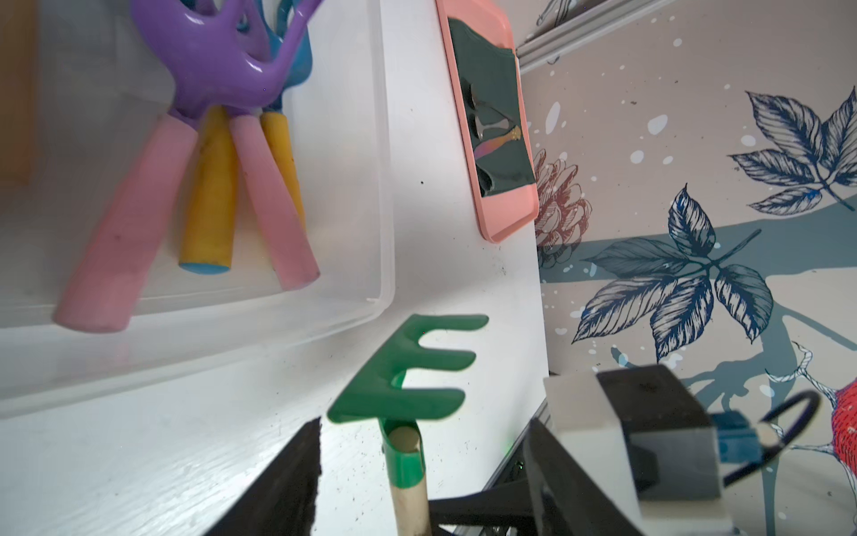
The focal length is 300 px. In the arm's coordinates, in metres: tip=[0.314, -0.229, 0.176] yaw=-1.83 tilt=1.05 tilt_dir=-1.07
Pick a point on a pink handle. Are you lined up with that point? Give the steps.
Pink handle: at (108, 280)
Going straight down, the gripper lands at: (351, 410)
Error right in the picture ≈ -0.063 m
Error up in the picture ≈ 0.050 m
Picture right, in the arm's axes = (cos(yaw), sin(yaw)) = (cos(-1.83), sin(-1.83)) = (-0.256, -0.967)
Picture up, in the arm's axes = (-sin(yaw), cos(yaw)) = (0.967, -0.256)
Move = error right × picture right + error up × picture up = -0.063 × (-0.256, -0.967) + 0.050 × (0.967, -0.256) = (0.064, 0.048) m
Goal = tip + move = (0.314, -0.229) + (0.064, 0.048) = (0.378, -0.181) m
Length of the move = √(0.064² + 0.048²) = 0.080 m
Lined up (within 0.02 m)? 0.080 ≥ 0.02, so no
